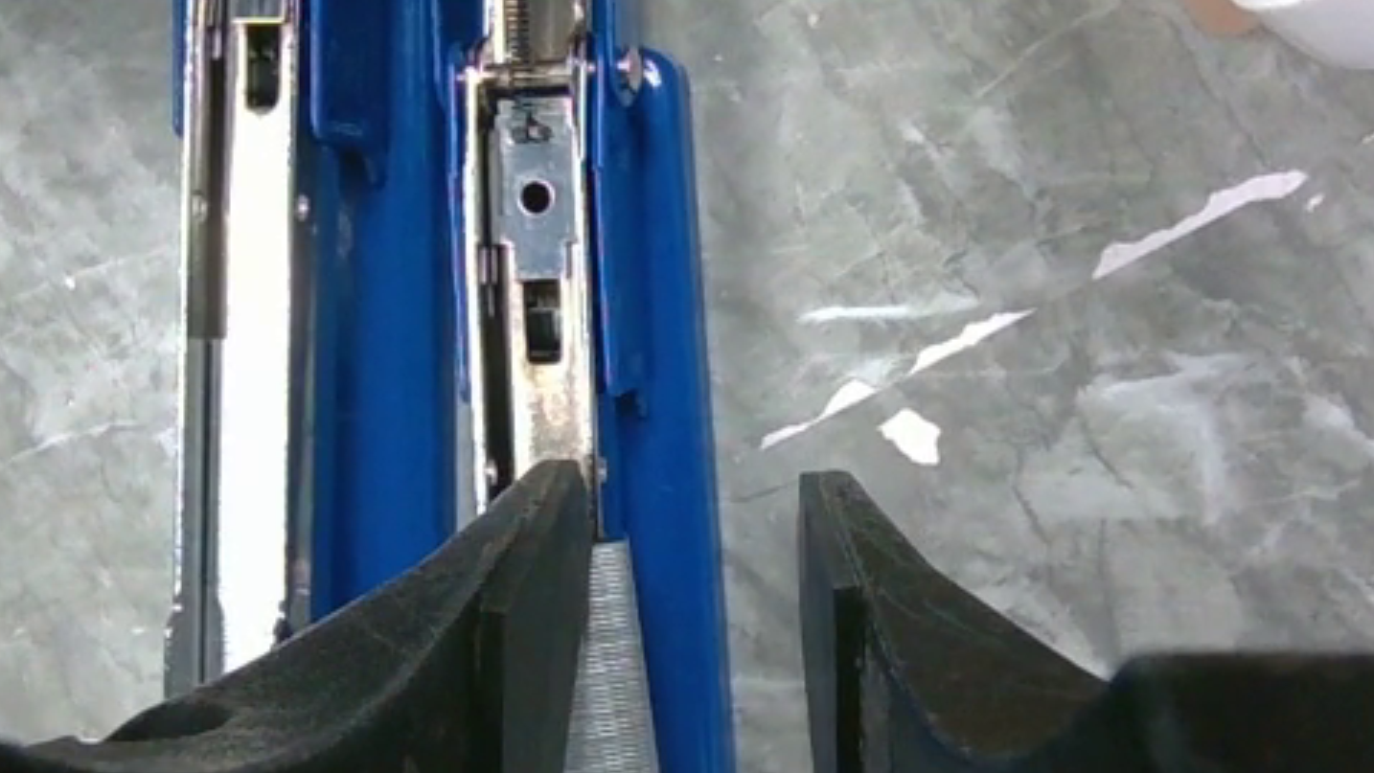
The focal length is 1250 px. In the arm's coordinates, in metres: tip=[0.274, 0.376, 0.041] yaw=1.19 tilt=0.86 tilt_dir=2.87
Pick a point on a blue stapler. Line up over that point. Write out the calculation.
Blue stapler: at (383, 87)
Where the gripper would land: (726, 471)
Gap right in the image ≈ -0.047 m
Gap up in the image ≈ 0.053 m
Image right, in the arm's axes = (cos(yaw), sin(yaw)) = (cos(1.19), sin(1.19)) = (0.372, 0.928)
Image up, in the arm's axes = (-sin(yaw), cos(yaw)) = (-0.928, 0.372)
Move = gap right × image right + gap up × image up = -0.047 × (0.372, 0.928) + 0.053 × (-0.928, 0.372) = (-0.067, -0.024) m
Target = tip + move = (0.274, 0.376) + (-0.067, -0.024) = (0.207, 0.352) m
Distance to move = √((-0.067)² + (-0.024)²) = 0.071 m
Lined up already (within 0.02 m)? 0.071 ≥ 0.02, so no
